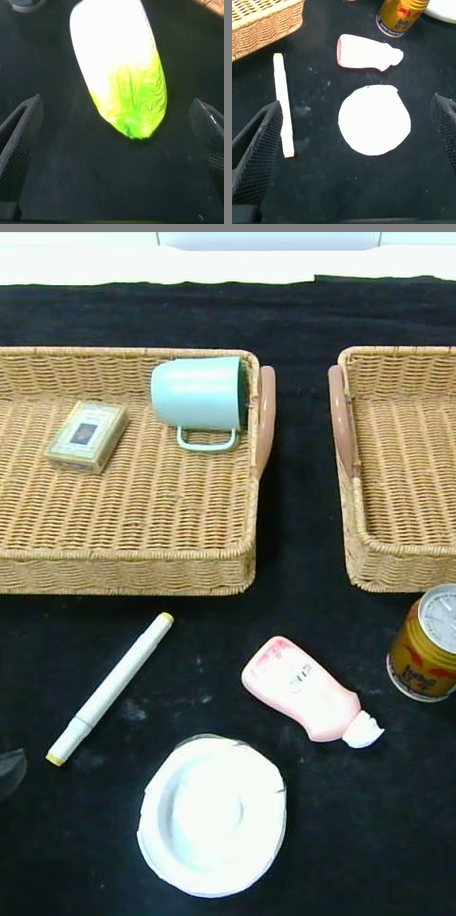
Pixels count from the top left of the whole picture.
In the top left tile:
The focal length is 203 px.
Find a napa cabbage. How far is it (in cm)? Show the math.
Position in the image: (121, 68)
Endpoints: (84, 78), (159, 56)
Span in the image = sqrt((159 - 84)^2 + (78 - 56)^2) = 78 px
Physical span: about 8.0 cm
Distance = focal length * physical span / span in the image = 203 * 8.0 / 78 = 20.8 cm
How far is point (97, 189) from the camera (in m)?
0.287
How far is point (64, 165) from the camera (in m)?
0.281
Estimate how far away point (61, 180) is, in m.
0.285
